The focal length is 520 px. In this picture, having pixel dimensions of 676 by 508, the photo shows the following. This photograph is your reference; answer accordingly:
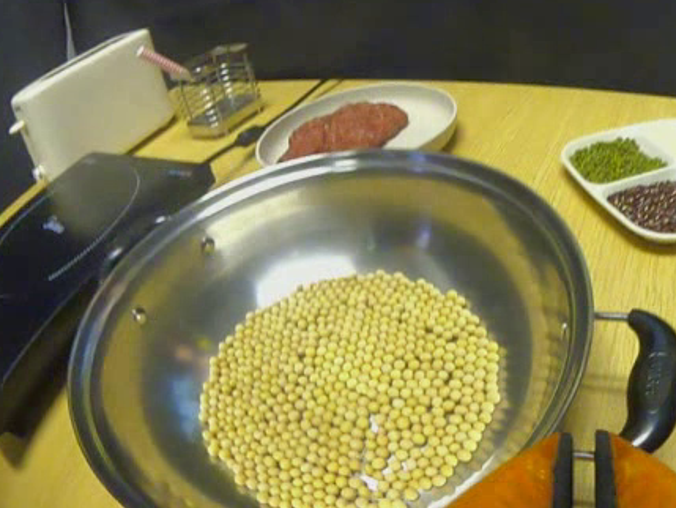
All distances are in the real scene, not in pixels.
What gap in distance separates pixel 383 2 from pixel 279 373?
0.58m

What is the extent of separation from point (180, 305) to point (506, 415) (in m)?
0.22

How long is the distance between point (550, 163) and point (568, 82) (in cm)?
23.5

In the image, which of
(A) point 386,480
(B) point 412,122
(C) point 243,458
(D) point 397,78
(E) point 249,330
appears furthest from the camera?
(D) point 397,78

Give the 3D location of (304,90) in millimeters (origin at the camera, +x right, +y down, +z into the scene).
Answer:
(-65, -260, 715)

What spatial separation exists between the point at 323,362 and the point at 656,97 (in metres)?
0.51

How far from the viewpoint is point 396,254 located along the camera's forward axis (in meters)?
0.33

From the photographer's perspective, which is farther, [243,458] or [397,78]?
[397,78]

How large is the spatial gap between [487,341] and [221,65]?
22.38 inches

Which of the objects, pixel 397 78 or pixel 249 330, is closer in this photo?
pixel 249 330

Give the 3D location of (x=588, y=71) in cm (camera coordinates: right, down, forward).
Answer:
(29.6, -26.5, 54.0)

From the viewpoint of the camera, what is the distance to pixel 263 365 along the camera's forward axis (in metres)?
0.30

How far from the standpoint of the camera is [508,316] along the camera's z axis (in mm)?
255

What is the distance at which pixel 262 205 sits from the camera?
1.159 ft

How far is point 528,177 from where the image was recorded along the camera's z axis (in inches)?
16.17

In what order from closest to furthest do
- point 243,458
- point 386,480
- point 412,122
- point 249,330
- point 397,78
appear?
point 386,480, point 243,458, point 249,330, point 412,122, point 397,78

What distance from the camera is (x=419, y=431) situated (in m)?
0.24

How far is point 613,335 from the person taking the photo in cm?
25.7

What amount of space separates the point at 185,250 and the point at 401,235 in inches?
5.88

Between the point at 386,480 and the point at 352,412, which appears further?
the point at 352,412

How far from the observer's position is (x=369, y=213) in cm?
33.6

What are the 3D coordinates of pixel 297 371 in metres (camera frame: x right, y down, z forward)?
(-0.028, 0.074, 0.287)

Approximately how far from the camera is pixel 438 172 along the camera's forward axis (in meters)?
0.30
